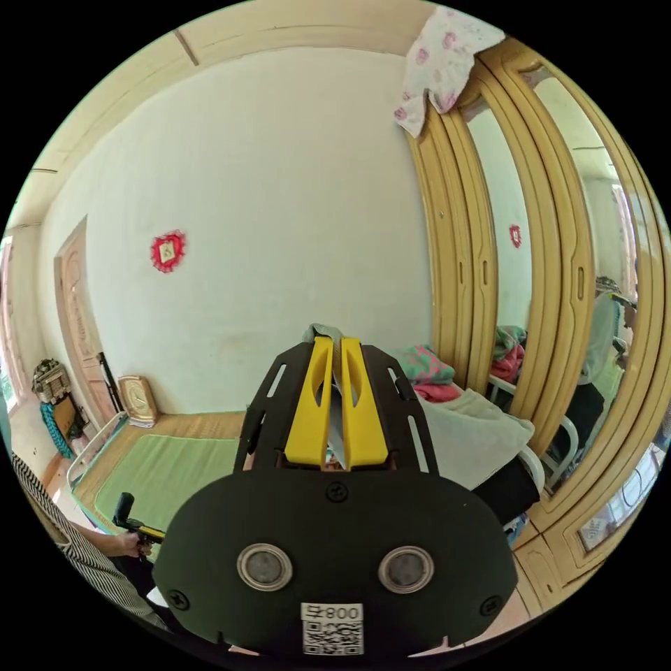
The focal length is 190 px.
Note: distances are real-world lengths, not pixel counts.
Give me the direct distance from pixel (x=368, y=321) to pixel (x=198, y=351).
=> ~1019mm
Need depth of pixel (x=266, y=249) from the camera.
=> ~861mm
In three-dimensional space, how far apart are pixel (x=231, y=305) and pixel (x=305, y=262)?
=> ~458mm
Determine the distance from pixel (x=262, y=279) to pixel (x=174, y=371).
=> ~884mm
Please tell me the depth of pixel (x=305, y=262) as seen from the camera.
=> ~897mm
